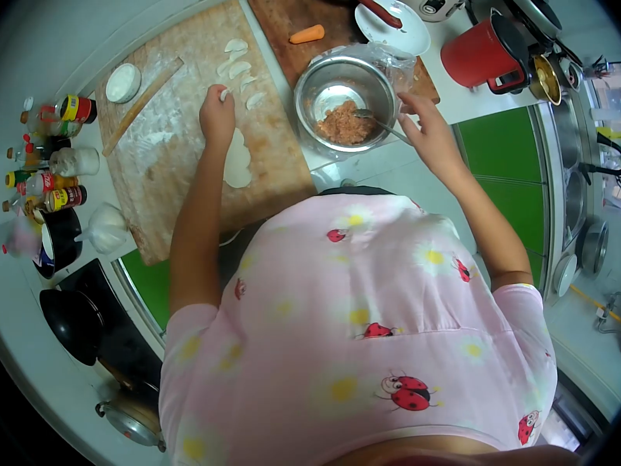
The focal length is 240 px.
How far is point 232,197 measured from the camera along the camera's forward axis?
1.601 feet

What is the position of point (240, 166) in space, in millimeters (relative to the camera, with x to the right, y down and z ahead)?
(-146, -139, 471)

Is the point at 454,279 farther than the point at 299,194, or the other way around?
the point at 299,194

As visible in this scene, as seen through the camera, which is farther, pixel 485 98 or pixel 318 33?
pixel 485 98

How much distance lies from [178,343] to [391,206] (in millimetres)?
328

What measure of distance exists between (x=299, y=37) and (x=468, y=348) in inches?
22.95

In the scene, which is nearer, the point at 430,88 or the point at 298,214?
the point at 298,214

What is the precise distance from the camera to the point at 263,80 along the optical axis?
0.431m

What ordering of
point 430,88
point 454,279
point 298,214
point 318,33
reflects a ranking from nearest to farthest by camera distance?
point 454,279
point 298,214
point 318,33
point 430,88

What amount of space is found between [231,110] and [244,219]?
235 mm

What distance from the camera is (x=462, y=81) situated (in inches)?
17.76

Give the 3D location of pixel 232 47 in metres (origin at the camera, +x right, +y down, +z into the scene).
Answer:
(-0.169, -0.400, 0.378)

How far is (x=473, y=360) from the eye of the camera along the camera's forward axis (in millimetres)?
144

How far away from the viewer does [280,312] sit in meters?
0.213

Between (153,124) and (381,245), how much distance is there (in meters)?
0.543

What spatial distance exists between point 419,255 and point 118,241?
66.4 cm

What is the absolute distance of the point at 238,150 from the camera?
46.9 centimetres

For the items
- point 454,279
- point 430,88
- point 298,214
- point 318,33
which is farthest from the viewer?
point 430,88

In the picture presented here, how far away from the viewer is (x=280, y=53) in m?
0.406

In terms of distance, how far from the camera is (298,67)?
0.420m

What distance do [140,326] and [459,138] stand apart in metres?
1.717

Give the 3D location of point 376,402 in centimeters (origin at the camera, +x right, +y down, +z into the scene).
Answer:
(4.7, 12.0, 13.2)

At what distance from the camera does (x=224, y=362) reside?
0.174 meters
